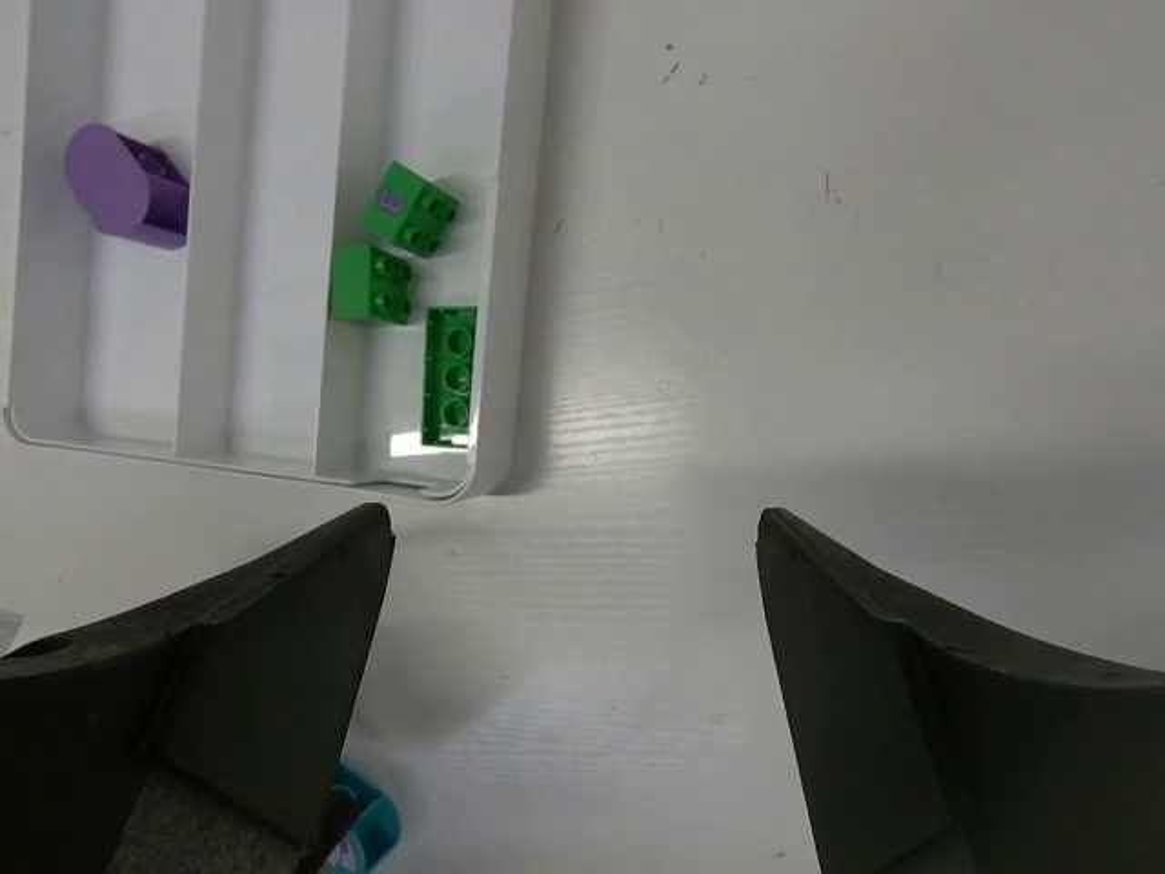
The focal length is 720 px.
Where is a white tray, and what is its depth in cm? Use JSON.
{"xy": [201, 354], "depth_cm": 35.1}
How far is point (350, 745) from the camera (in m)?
0.356
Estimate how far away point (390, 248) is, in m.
0.340
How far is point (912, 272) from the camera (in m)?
0.282
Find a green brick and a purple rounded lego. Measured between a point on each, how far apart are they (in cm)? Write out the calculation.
Green brick: at (410, 213), depth ≈ 30.4 cm
Purple rounded lego: at (128, 182), depth ≈ 34.5 cm
Offset across the image ≈ 15.2 cm
Depth offset = 34.5 - 30.4 = 4.1 cm
Straight-line distance = √(offset across the image² + depth offset²) = √(15.2² + 4.1²) = 15.7 cm
